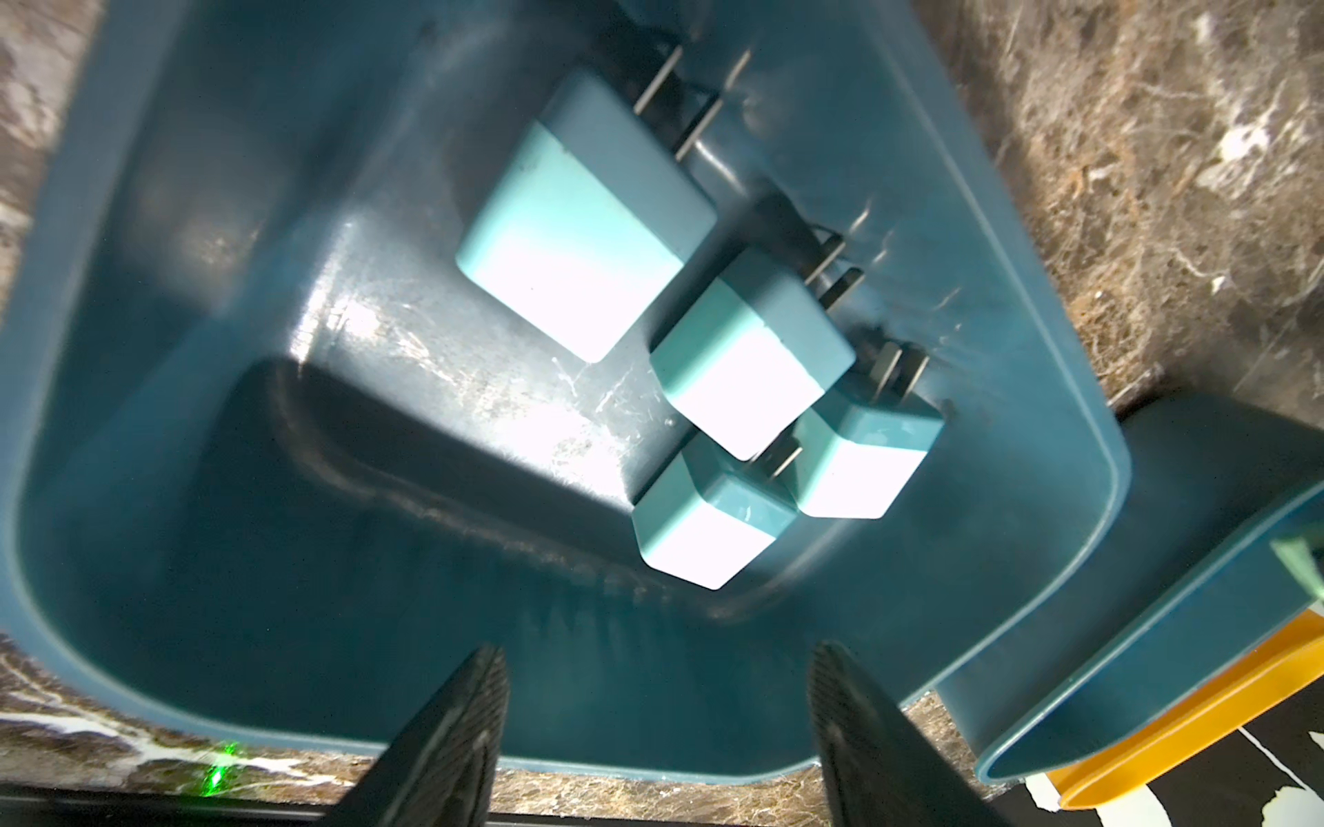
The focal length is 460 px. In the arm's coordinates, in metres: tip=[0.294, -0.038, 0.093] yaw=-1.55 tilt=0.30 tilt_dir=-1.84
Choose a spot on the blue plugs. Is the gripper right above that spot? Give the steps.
Blue plugs: at (574, 242)
Spot straight below the gripper: (589, 443)
Gap right in the picture ≈ -0.003 m
Gap up in the picture ≈ 0.069 m
Picture right, in the arm's axes = (cos(yaw), sin(yaw)) = (cos(-1.55), sin(-1.55)) = (0.021, -1.000)
Picture up, in the arm's axes = (-sin(yaw), cos(yaw)) = (1.000, 0.021)
Move = gap right × picture right + gap up × picture up = -0.003 × (0.021, -1.000) + 0.069 × (1.000, 0.021) = (0.069, 0.004) m
New position = tip + move = (0.294, -0.038) + (0.069, 0.004) = (0.363, -0.034) m
Distance to move = √(0.069² + 0.004²) = 0.069 m
Lined up (within 0.02 m)? 0.069 ≥ 0.02, so no
